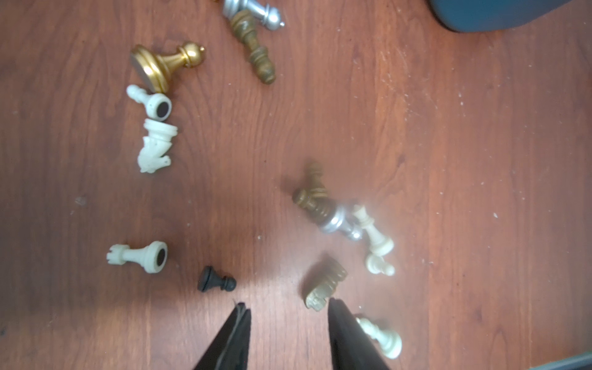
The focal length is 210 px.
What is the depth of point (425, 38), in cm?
19.7
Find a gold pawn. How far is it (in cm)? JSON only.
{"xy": [155, 67], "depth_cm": 11.9}
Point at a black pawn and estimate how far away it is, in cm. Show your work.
Location: (210, 280)
Edge pixels: (199, 278), (234, 278)
Apparent size = 234 - 199 = 35 px
Physical size ≈ 2.3 cm
Depth = focal length * physical size / apparent size = 210 * 2.3 / 35 = 13.8 cm
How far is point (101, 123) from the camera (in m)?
0.13
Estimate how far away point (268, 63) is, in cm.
14.7
